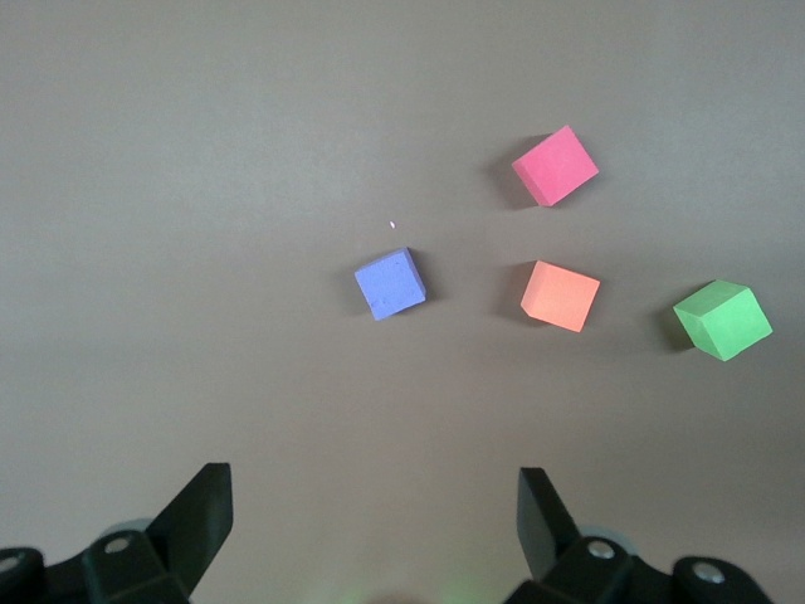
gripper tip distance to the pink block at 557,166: 17.0 in
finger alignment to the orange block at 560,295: 6.9 in to the right, 1.7 in up
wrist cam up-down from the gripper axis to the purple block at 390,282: 2.2 in up
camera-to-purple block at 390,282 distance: 21.2 in
